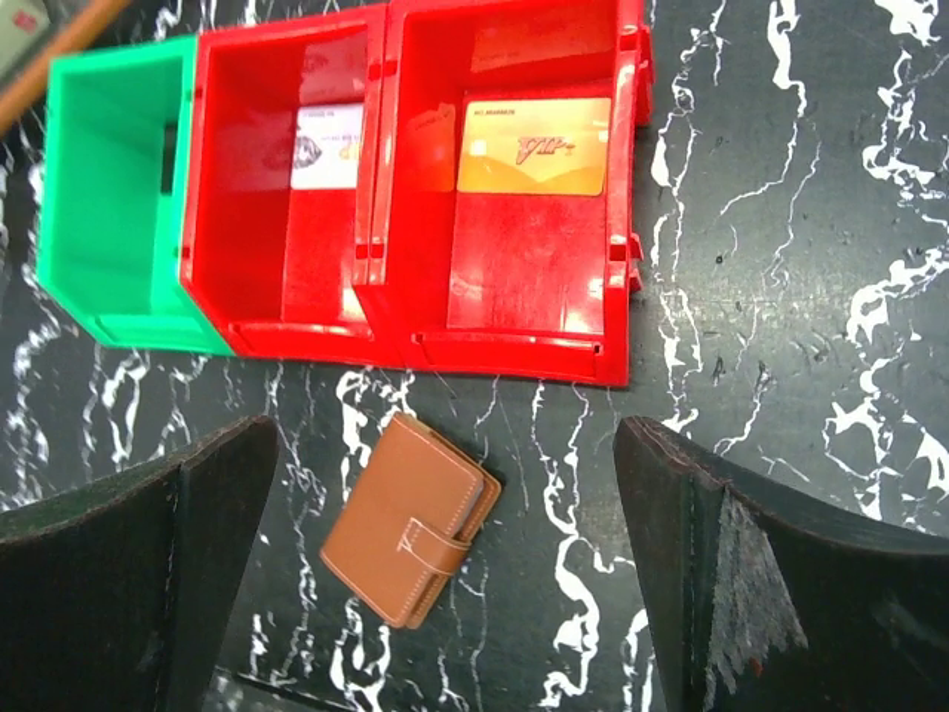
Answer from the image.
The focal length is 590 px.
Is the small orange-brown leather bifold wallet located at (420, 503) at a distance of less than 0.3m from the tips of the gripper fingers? Yep.
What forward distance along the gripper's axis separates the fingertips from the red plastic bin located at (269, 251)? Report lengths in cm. Around 21.2cm.
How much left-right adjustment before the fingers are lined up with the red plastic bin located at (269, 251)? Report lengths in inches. Left 4.8in.
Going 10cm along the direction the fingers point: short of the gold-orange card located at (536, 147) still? Yep.
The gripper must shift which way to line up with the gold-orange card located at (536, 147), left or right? Right.
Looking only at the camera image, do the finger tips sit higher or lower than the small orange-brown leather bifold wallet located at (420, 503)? Higher.
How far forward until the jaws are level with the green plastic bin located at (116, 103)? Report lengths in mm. Around 301mm.
